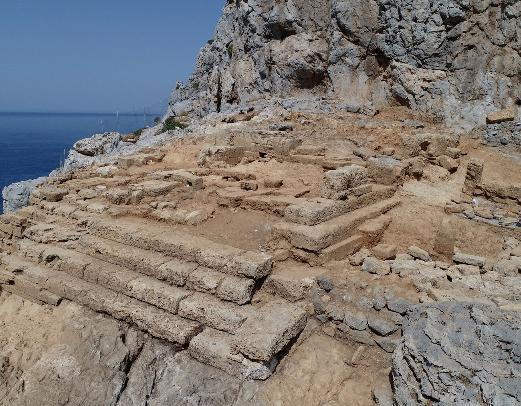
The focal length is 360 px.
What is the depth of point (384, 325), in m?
4.02
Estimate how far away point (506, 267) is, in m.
4.87
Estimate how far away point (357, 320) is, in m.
4.20
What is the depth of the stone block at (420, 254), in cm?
549.6
